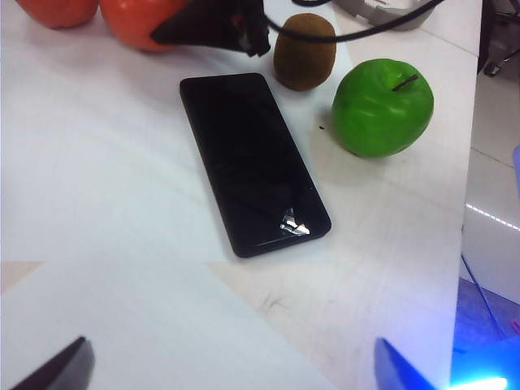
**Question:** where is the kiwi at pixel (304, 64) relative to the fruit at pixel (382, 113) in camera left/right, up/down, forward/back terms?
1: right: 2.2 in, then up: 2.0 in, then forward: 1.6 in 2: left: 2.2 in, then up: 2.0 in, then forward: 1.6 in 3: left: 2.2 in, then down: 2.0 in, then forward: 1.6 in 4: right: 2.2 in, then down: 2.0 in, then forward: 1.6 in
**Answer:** 2: left: 2.2 in, then up: 2.0 in, then forward: 1.6 in

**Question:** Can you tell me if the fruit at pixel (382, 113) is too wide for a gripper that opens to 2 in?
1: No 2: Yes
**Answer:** 2: Yes

